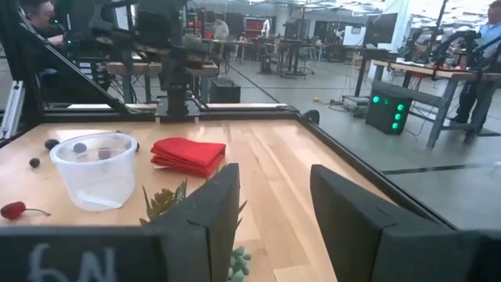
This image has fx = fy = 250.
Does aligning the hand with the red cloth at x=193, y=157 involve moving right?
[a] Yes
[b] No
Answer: b
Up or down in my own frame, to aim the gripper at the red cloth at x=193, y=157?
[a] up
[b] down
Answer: b
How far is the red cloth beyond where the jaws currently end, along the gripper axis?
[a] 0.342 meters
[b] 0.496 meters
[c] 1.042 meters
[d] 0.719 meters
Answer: a
